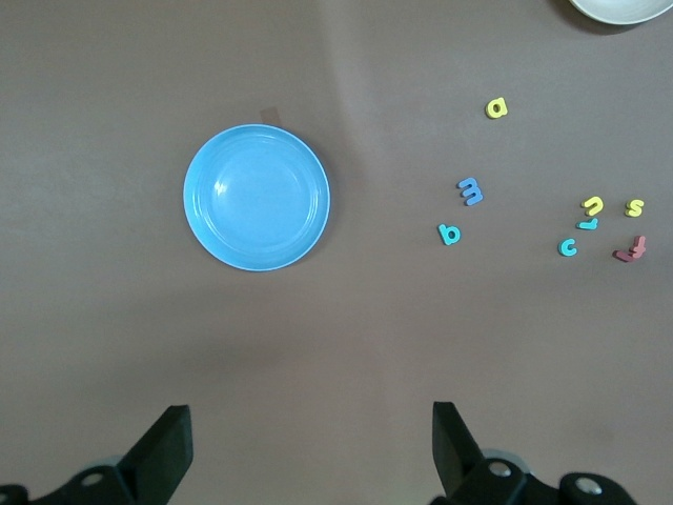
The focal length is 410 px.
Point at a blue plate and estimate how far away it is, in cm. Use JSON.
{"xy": [256, 195], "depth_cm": 56.9}
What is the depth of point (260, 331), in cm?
60.6
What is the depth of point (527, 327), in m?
0.614
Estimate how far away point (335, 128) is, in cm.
56.2
